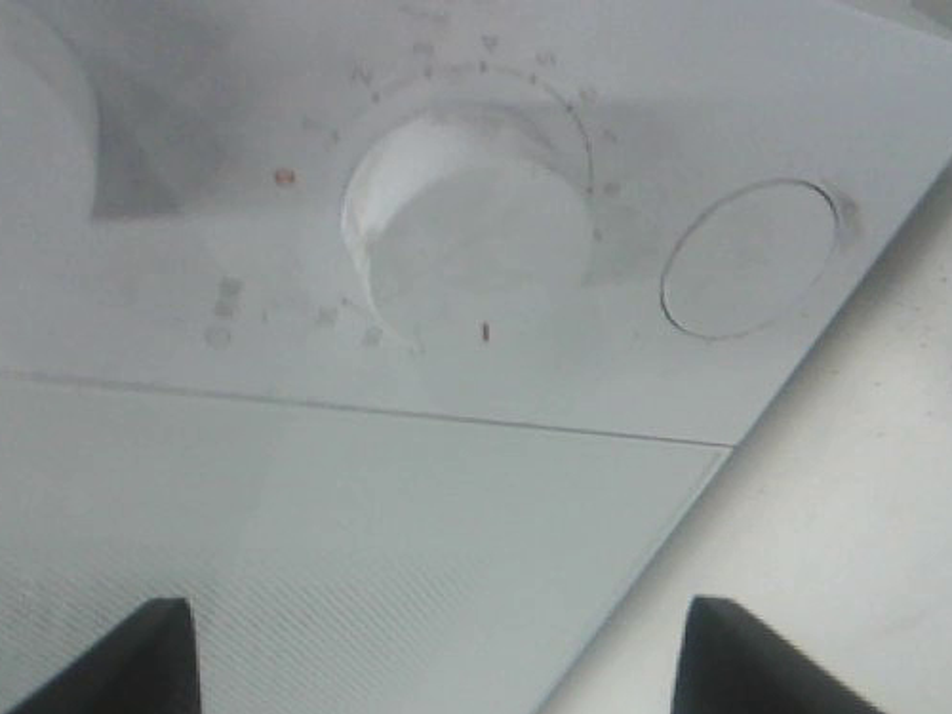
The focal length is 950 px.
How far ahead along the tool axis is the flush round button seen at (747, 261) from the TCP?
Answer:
3.1 in
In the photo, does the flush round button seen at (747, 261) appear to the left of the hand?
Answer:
no
